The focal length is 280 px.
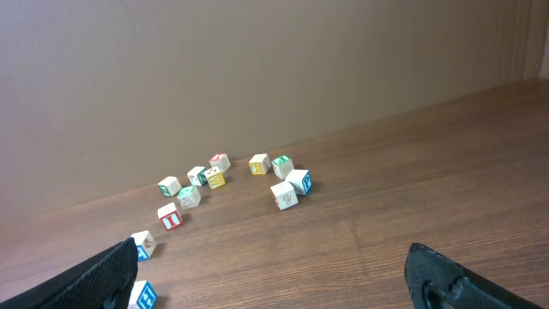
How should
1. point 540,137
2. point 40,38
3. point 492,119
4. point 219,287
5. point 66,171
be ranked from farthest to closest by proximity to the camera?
1. point 66,171
2. point 40,38
3. point 492,119
4. point 540,137
5. point 219,287

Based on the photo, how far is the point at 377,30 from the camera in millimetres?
544

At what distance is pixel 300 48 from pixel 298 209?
0.33 meters

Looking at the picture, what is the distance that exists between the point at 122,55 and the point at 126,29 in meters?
0.05

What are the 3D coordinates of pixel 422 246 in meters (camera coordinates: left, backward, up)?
(-0.048, -0.087, -0.029)

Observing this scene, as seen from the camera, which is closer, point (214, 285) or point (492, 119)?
point (214, 285)

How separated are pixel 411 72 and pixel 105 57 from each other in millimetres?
626

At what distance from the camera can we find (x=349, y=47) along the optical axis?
55.5cm

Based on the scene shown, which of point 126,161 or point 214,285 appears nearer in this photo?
point 214,285

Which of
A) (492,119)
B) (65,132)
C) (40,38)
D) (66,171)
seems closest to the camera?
(492,119)

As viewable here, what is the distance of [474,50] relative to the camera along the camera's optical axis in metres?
0.56

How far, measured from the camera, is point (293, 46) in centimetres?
55.3

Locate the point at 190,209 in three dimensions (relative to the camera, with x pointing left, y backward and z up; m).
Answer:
(0.149, -0.511, -0.101)

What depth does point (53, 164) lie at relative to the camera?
0.65 meters

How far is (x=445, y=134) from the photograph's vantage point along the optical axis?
1.591 ft

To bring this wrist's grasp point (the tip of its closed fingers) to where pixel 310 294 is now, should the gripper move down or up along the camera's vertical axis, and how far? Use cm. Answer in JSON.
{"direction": "down", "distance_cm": 11.2}

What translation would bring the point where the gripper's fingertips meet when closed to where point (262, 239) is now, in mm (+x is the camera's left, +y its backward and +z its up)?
(13, -288, -84)

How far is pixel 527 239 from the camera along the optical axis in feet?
0.89

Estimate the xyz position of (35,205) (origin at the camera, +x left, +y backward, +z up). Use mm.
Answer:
(592, -690, -130)

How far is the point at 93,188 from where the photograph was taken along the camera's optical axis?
673 millimetres

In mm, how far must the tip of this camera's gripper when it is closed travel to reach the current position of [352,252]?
256

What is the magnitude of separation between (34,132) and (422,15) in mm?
852

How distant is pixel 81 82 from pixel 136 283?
0.45 metres

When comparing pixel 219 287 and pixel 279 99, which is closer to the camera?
pixel 219 287

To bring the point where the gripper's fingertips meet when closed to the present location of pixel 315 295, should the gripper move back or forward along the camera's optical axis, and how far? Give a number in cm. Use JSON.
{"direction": "forward", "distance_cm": 19.1}

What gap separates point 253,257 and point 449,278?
311mm

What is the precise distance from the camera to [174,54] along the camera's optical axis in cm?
55.2
